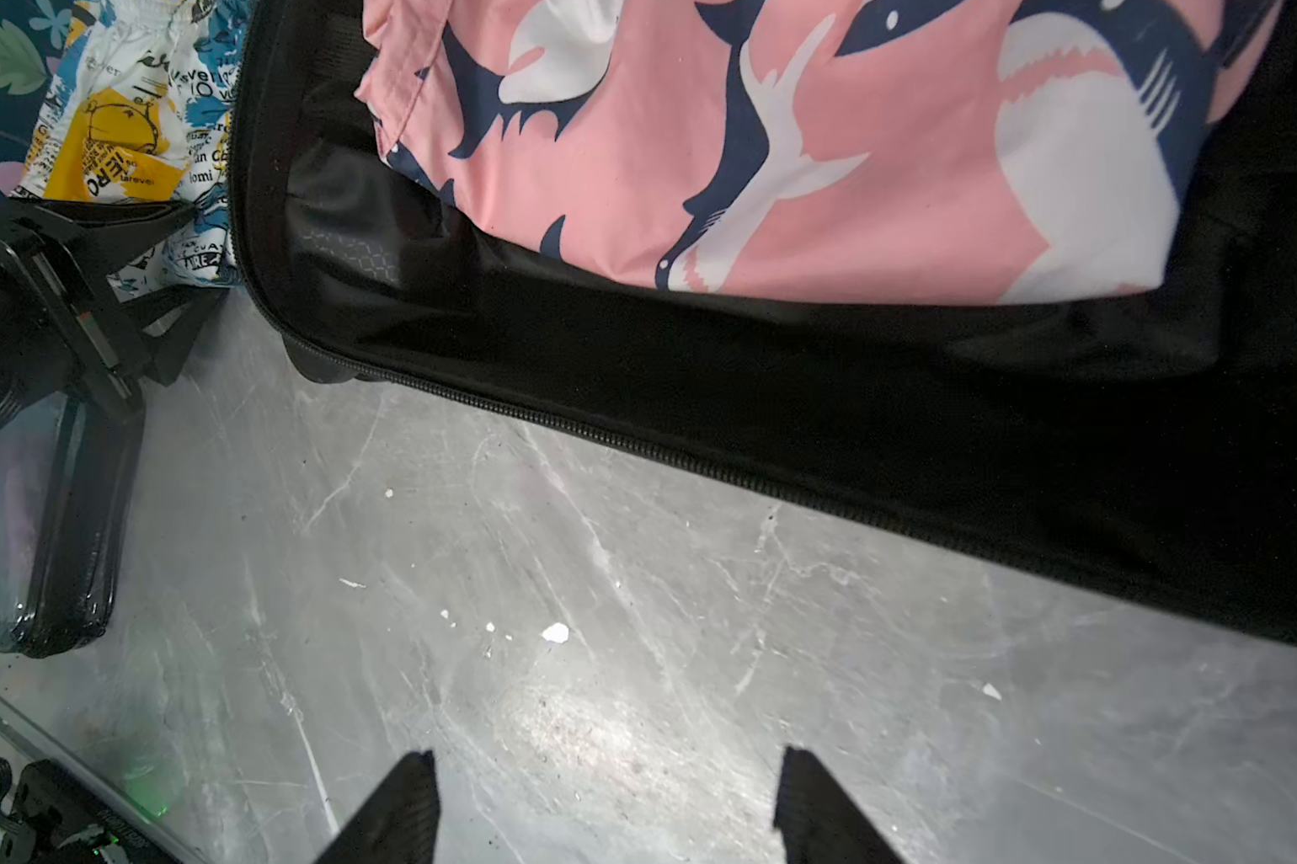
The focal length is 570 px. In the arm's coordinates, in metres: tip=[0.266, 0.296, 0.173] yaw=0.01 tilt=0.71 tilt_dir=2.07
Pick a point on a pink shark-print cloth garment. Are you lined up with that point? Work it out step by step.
Pink shark-print cloth garment: pixel (792, 134)
Going straight down, the gripper lands at: (735, 637)
Gap right in the image ≈ 0.035 m
Gap up in the image ≈ 0.170 m
Image right, in the arm's axes = (cos(yaw), sin(yaw)) = (cos(0.01), sin(0.01)) = (1.000, 0.010)
Image up, in the arm's axes = (-sin(yaw), cos(yaw)) = (-0.010, 1.000)
Move = gap right × image right + gap up × image up = 0.035 × (1.000, 0.010) + 0.170 × (-0.010, 1.000) = (0.033, 0.170) m
Goal = tip + move = (0.266, 0.296) + (0.033, 0.170) = (0.299, 0.466) m
Length of the move = √(0.033² + 0.170²) = 0.173 m
Lined up (within 0.02 m)? 0.173 ≥ 0.02, so no
